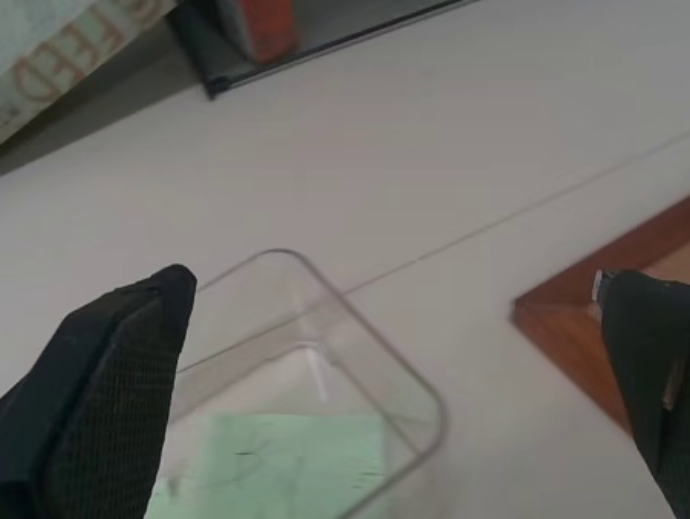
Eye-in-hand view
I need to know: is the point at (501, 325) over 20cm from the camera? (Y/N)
Y.
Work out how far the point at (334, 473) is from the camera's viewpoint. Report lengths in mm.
210mm.
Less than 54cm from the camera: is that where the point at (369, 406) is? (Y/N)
Y.
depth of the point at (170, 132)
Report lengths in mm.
395mm.
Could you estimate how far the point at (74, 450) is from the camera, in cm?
6.2cm.
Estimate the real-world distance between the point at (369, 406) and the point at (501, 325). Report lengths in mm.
62mm.
